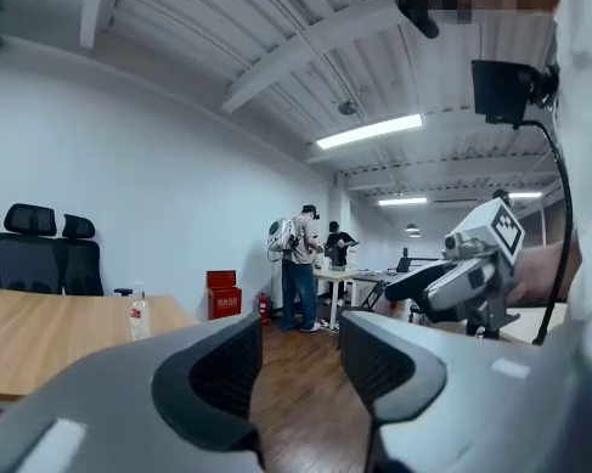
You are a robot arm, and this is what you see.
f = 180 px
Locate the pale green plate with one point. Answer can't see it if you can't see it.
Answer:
can't see it
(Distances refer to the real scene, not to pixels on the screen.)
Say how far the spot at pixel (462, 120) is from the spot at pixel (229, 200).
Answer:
About 2.71 meters apart.
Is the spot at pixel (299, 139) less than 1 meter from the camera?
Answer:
Nope
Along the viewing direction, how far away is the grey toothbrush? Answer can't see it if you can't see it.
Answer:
can't see it
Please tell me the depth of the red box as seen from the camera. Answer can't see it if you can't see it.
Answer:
Depth: 1.58 meters.
